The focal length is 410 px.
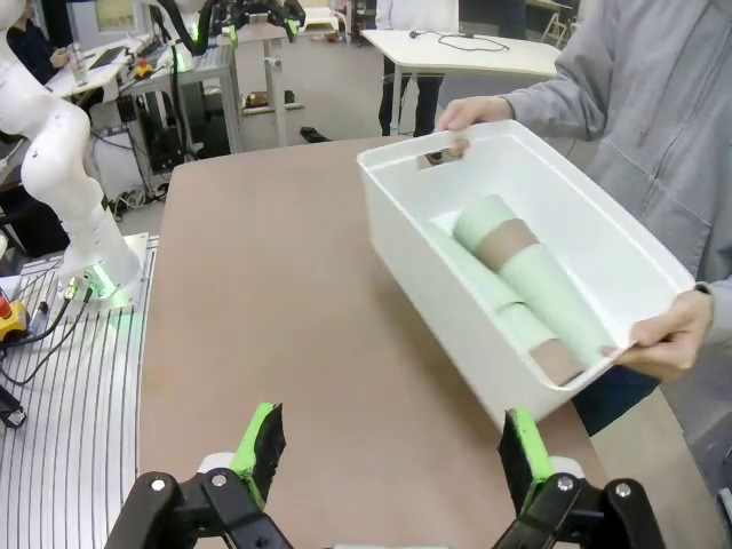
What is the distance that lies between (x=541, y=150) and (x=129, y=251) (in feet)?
2.828

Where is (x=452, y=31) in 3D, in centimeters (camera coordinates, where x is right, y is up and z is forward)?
(47.3, 139.9, 192.8)

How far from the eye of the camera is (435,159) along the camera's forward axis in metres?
0.526

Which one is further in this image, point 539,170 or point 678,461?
point 678,461

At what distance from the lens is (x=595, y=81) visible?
0.523 meters

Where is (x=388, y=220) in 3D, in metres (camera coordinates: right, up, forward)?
(0.026, 0.077, 0.470)

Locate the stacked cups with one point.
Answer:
(520,292)

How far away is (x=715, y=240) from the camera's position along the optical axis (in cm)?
38.8

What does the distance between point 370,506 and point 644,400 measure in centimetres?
160.9

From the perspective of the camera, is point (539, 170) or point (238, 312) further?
point (238, 312)

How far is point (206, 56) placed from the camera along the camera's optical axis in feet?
6.600

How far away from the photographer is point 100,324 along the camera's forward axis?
0.766m

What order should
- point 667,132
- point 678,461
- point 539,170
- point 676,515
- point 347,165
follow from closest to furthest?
1. point 667,132
2. point 539,170
3. point 347,165
4. point 676,515
5. point 678,461

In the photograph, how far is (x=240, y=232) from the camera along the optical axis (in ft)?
2.463

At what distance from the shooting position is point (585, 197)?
45.6 cm

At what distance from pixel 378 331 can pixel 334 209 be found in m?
0.300

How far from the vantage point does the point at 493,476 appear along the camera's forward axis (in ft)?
1.526

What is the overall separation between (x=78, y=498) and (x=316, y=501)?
1.492 feet

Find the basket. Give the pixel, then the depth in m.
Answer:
(458,310), 0.396 m
